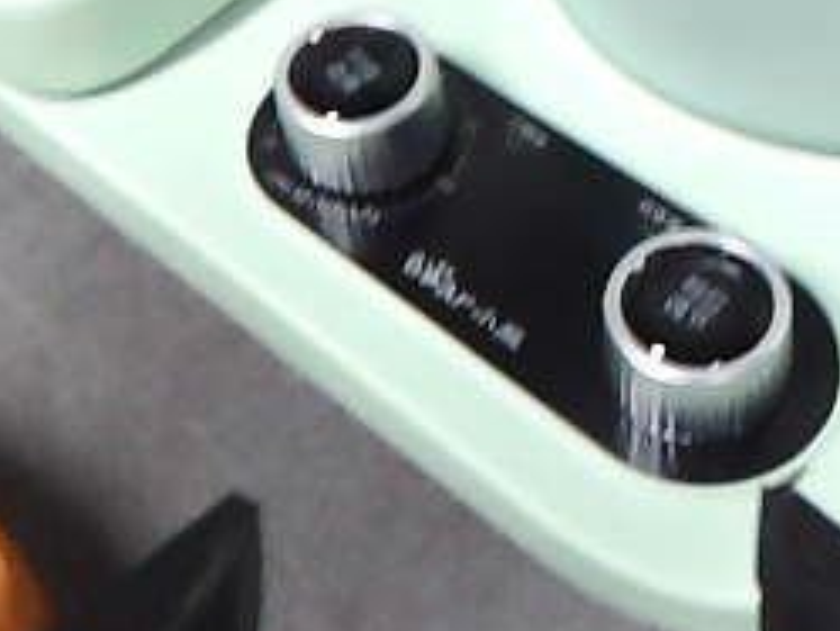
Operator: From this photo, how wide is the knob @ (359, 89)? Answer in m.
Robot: Approx. 0.033 m
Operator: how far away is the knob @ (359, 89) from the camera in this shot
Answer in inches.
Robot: Approx. 11.9 in
